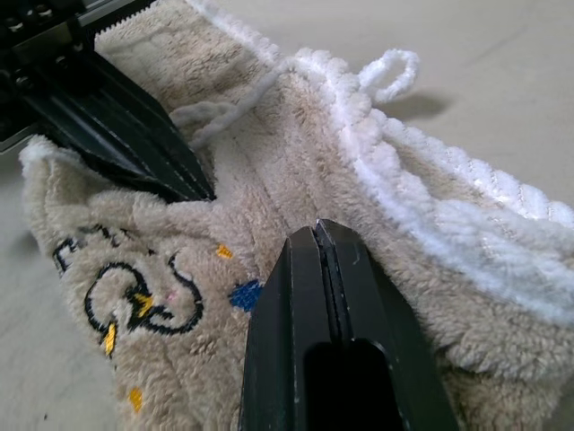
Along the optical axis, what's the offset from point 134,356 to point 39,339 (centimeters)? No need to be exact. 3
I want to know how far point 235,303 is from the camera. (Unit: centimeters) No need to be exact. 9
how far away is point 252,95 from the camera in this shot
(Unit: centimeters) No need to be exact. 13
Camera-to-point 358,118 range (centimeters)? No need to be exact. 10
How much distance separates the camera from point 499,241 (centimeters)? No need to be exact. 7
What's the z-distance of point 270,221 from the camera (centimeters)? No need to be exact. 10
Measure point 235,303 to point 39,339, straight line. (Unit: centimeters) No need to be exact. 7
